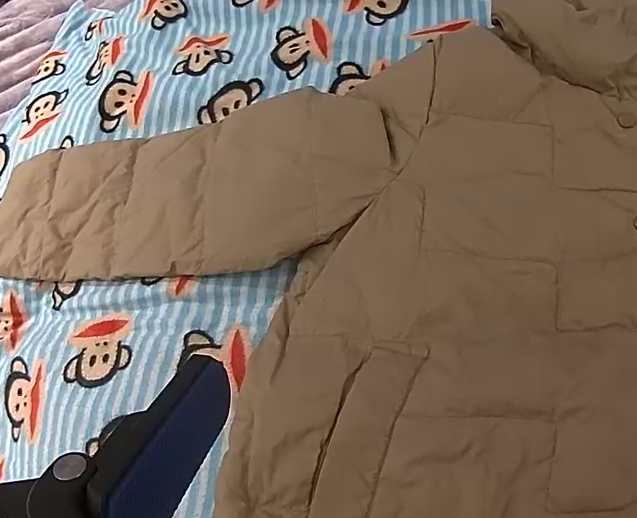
What is the distance between the camera and the spot at 98,338? [centimeters] Number only.
43.5
camera-to-blanket at 121,325 minus camera-to-spot at 510,224? [centimeters] Number only.
9.0
The blanket at 121,325 and the spot at 544,395: distance? [centimeters] Number only.
35.1
whether the spot at 42,103 is farther from the viewer than the spot at 458,456
Return a boolean.
True
Find the real distance, not the image one, between the spot at 458,456 and the spot at 42,103. [centimeters] Number only.
61.0
